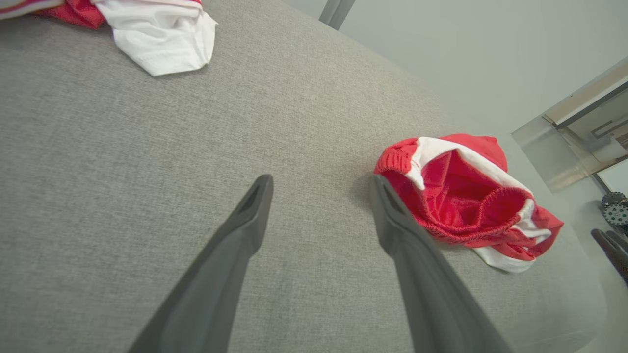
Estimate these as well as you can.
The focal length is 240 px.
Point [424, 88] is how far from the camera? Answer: About 43.9 cm.
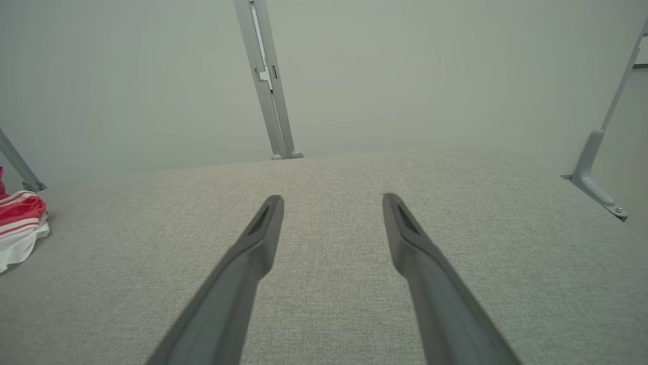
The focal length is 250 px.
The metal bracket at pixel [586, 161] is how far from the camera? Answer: About 78.0 cm.
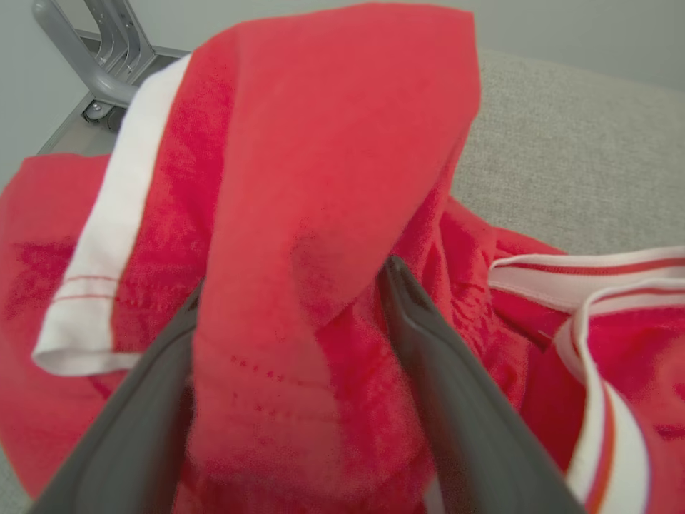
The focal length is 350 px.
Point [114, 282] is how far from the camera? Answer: About 8.1 cm.
